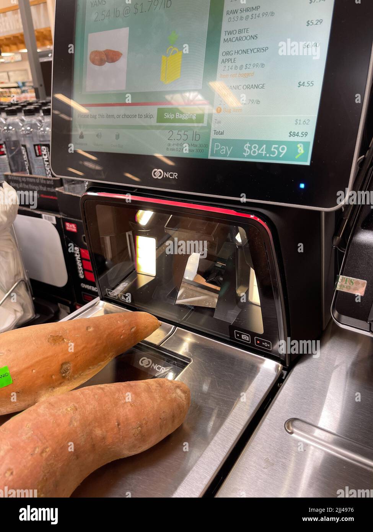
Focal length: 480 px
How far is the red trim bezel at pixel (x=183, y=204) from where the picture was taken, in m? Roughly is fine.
0.69 m.
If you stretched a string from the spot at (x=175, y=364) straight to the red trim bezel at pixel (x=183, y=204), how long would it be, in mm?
253 mm.
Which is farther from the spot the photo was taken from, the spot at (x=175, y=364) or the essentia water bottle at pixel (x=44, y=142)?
The essentia water bottle at pixel (x=44, y=142).
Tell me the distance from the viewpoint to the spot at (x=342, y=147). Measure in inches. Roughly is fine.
22 in.
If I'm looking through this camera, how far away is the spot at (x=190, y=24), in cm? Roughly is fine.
64 cm.
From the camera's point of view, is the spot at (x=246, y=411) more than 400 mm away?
Yes.
